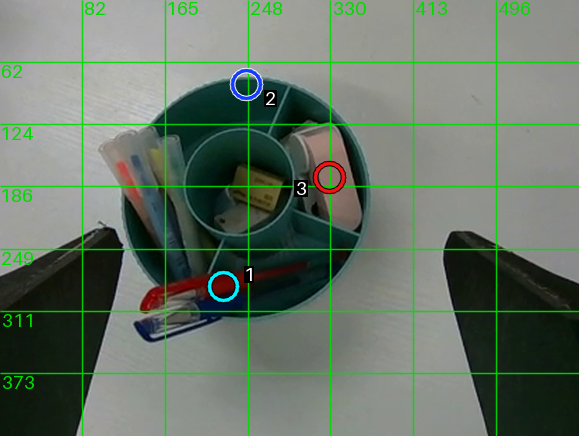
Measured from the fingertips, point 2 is 0.215m away.
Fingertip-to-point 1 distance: 0.166m.
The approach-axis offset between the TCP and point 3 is 0.130m.
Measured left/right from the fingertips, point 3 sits 0.029m to the right.
